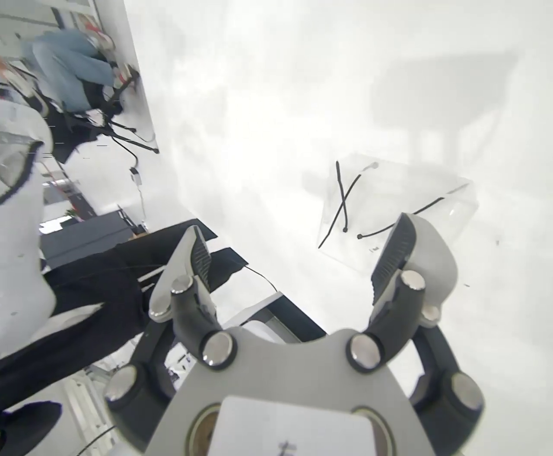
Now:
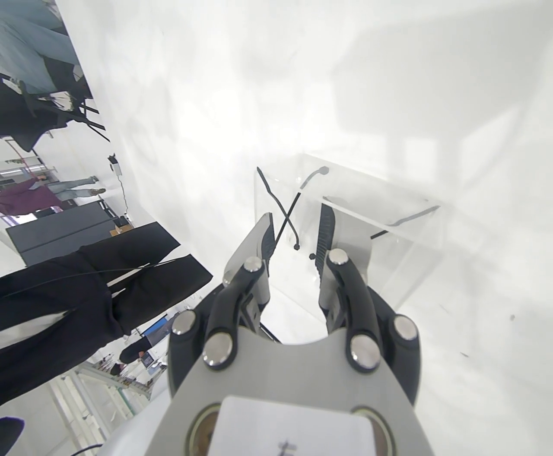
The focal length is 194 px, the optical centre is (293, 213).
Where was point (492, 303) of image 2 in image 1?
[490, 237]
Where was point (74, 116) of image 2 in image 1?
[104, 130]
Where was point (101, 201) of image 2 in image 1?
[120, 210]
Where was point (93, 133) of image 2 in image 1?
[116, 146]
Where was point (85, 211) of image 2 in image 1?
[105, 220]
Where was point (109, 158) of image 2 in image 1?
[131, 169]
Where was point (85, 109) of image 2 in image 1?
[112, 125]
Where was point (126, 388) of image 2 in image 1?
hidden
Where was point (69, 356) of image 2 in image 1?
[104, 344]
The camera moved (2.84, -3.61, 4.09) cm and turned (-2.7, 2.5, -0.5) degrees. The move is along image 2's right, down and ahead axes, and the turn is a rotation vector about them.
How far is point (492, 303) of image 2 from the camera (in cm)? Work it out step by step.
In image 1: (490, 237)
Lens distortion: small
Without the rotation = (490, 237) rotated by (2.7, -2.5, 0.5) degrees = (472, 229)
Shift in y = 229 - 303 = -74 px
Pixels from centre = 229 - 213 = 16 px
Depth = (focal length * move down - pixels from centre * move ahead) / shift = (194 * (-3.61) - 16 * 4.09) / (-74) = (-700.34 - 65.44) / (-74) = -765.78 / (-74) = 10.3 cm
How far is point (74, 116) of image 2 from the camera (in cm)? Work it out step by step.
In image 1: (104, 130)
Lens distortion: small
Without the rotation = (104, 130) rotated by (2.7, -2.5, 0.5) degrees = (83, 113)
Shift in x = 83 - 74 = 9 px, too small to triangulate
Estimated depth: about 161.7 cm
